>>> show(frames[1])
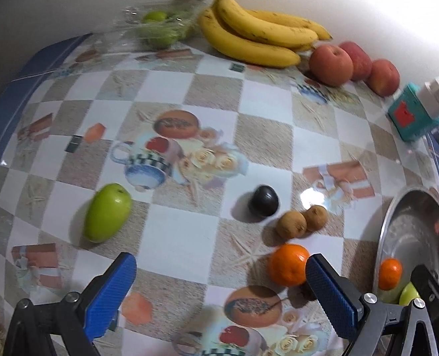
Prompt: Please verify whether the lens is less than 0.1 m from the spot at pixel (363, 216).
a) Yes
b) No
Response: b)

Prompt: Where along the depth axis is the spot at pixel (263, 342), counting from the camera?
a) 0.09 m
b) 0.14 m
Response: b)

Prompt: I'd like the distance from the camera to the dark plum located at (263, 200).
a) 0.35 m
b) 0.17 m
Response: b)

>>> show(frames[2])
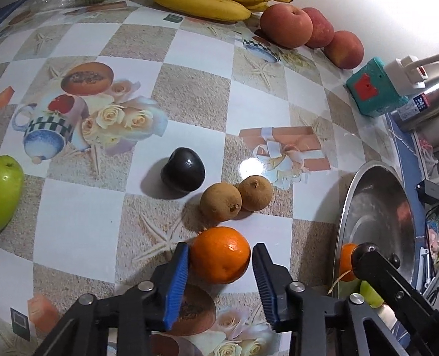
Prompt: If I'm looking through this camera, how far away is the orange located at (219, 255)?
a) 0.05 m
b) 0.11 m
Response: b)

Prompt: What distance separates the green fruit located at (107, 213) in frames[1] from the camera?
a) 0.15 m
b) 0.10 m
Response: a)

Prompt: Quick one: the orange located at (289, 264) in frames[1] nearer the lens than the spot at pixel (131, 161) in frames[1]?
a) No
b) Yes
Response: b)

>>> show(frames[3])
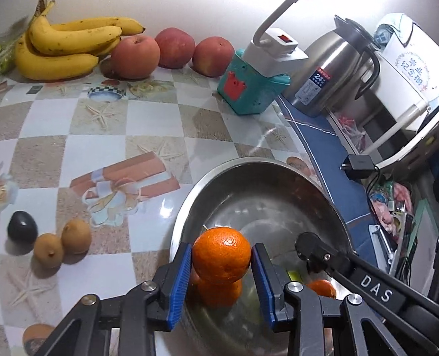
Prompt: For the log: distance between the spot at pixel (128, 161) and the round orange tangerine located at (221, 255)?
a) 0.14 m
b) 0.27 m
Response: a)

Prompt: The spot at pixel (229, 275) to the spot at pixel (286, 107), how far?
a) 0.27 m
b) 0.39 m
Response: b)

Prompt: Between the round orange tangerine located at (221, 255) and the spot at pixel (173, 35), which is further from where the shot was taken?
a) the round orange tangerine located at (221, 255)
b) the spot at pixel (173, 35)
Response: b)

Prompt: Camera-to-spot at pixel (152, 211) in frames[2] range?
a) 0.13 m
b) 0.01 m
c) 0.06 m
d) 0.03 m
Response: a)

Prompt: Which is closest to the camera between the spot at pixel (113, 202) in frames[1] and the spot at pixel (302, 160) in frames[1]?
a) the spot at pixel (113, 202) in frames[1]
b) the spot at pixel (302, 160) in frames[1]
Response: a)

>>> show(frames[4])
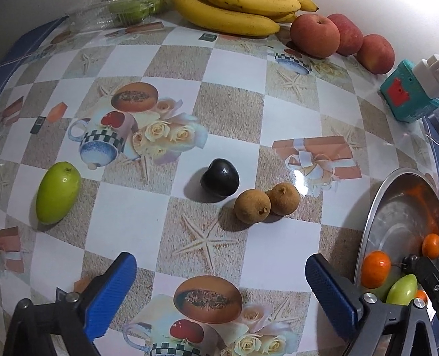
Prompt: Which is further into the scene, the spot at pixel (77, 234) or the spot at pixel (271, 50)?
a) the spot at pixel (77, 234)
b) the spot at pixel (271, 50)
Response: b)

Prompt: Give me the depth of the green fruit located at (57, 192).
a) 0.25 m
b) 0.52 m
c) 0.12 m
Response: c)

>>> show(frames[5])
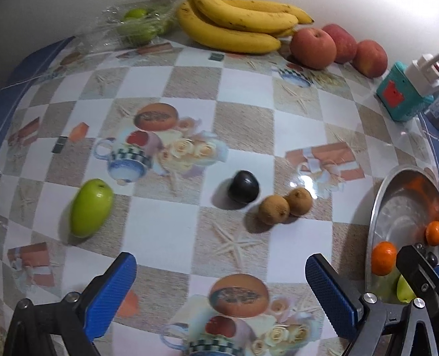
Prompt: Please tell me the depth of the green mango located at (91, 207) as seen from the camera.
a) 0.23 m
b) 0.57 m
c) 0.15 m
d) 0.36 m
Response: c)

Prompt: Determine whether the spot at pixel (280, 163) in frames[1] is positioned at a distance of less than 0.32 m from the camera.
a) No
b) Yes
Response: b)

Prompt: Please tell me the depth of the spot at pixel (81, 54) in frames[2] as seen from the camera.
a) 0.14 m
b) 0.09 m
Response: a)

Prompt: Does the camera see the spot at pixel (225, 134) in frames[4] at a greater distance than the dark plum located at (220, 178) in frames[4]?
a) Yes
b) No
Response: a)

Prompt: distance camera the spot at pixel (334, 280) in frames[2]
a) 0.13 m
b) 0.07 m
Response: a)

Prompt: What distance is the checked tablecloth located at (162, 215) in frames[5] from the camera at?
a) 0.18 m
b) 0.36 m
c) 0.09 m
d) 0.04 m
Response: a)

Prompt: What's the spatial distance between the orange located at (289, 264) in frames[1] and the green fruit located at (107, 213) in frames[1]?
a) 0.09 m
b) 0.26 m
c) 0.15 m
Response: c)

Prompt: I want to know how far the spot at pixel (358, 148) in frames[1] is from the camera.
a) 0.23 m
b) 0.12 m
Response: a)

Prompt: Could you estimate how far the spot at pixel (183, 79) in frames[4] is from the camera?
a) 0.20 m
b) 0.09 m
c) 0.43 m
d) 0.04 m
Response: a)

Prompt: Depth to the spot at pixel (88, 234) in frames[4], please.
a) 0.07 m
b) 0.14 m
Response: b)

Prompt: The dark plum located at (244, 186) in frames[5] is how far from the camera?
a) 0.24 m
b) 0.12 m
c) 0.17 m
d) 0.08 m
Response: c)

